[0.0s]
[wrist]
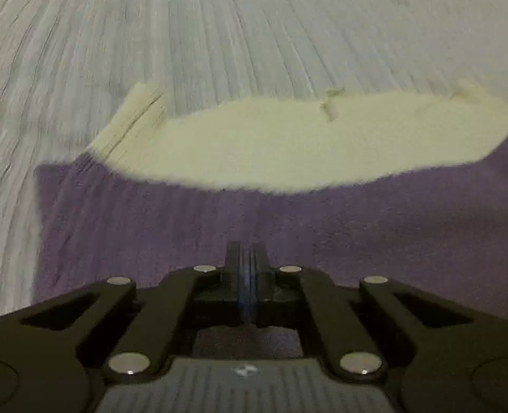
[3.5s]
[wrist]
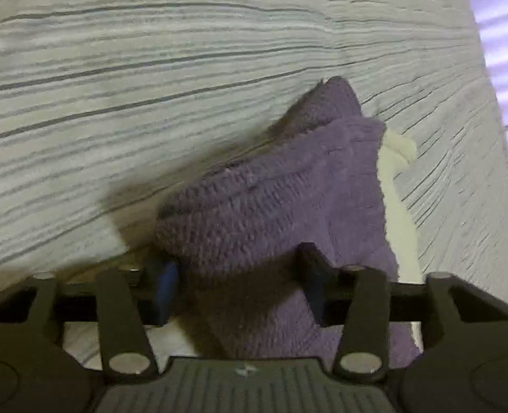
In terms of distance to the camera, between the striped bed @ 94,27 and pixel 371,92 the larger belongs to pixel 371,92.
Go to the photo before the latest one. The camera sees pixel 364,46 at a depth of 33.8 cm.
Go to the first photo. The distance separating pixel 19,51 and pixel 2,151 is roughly 11.5 cm.
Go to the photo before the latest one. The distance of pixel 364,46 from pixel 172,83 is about 18.8 cm.
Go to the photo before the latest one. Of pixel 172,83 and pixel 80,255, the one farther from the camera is pixel 172,83.
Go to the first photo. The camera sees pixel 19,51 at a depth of 27.1 cm.
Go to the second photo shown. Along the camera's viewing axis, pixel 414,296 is 9.2 cm out.
